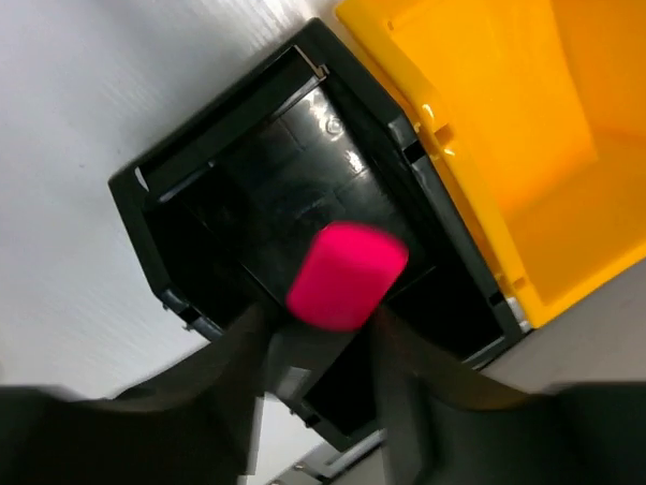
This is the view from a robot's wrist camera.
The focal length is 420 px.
(1) How do the point at (530, 376) and the point at (368, 46) compare, which is closer to the camera?
Solution: point at (368, 46)
(2) Who's closer to the camera, the point at (185, 471) or the point at (327, 254)?
Solution: point at (185, 471)
(3) Estimate how far from the lens the point at (185, 337) is. In centimetres, please. Number only.
Solution: 26.8
(4) Say the depth of the point at (305, 445). In centimetres, please. Number only.
Solution: 34.9
(5) please estimate depth for the point at (326, 16)
In centimetres, please. Number only.
Solution: 20.7
(6) distance the point at (530, 376) and the point at (185, 337)
In centimetres, please. Number only.
Solution: 30.2
